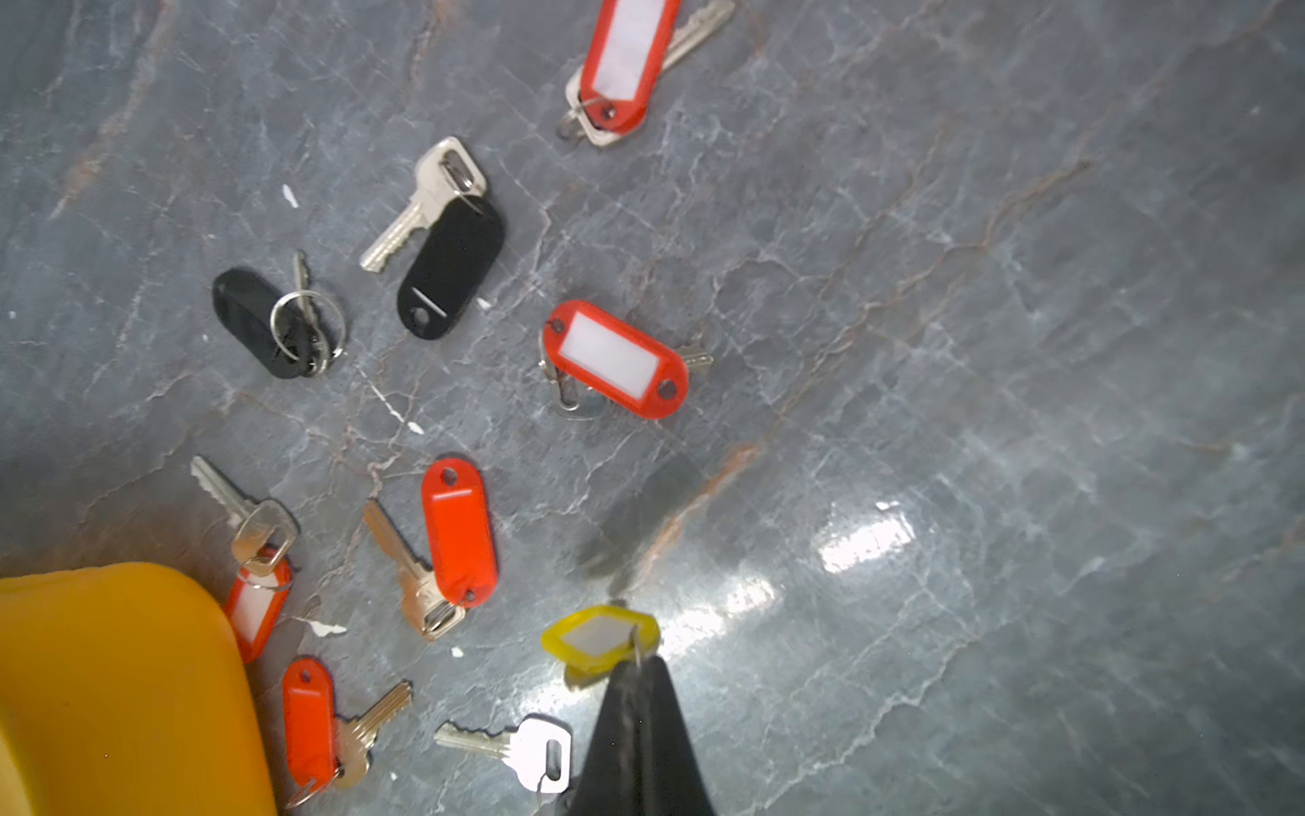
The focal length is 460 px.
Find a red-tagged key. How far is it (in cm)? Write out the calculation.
Location: (464, 562)
Endpoints: (429, 538), (490, 527)
Span in the image = √((490 − 429)² + (538 − 527)²) = 62 px
Actual span ≈ 2.3 cm
Distance = focal length × actual span / span in the image = 460 × 2.3 / 62 = 17.1 cm
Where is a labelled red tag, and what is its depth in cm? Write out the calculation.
Location: (646, 32)
Endpoints: (589, 49), (661, 70)
Span in the image = √((661 − 589)² + (70 − 49)²) = 75 px
Actual span ≈ 2.3 cm
Distance = focal length × actual span / span in the image = 460 × 2.3 / 75 = 14.1 cm
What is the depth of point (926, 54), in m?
0.13
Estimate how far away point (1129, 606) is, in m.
0.13
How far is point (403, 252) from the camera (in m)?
0.16
